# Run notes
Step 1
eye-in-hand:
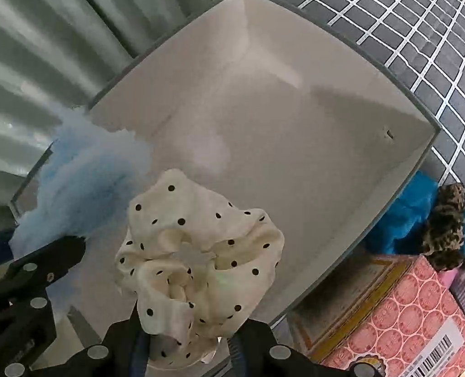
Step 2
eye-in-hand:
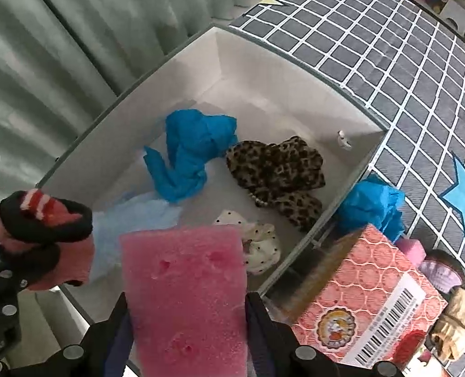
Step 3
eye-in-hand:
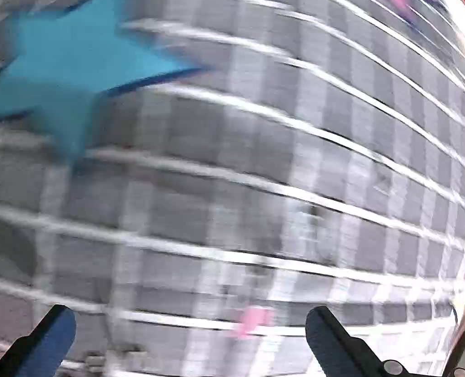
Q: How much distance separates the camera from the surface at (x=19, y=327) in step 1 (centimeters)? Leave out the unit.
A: 6.4
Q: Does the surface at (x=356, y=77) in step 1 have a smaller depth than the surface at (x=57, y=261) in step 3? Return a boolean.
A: False
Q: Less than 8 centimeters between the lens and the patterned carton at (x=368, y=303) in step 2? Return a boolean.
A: False
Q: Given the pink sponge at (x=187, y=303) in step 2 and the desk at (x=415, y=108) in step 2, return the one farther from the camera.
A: desk
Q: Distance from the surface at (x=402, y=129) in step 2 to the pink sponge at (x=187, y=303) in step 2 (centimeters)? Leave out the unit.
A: 35.4
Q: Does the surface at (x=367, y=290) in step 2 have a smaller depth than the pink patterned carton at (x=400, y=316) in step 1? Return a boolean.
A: False
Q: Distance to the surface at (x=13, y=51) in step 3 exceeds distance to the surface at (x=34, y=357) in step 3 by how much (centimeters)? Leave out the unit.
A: 4.5
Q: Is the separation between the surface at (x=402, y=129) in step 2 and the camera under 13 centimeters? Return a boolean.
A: False
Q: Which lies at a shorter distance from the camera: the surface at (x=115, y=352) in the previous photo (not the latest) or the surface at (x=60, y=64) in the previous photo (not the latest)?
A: surface at (x=115, y=352) in the previous photo (not the latest)
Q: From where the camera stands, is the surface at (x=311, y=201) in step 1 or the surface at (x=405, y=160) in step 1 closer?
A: surface at (x=405, y=160) in step 1
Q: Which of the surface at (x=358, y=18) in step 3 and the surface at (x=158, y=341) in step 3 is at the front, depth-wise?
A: surface at (x=158, y=341) in step 3
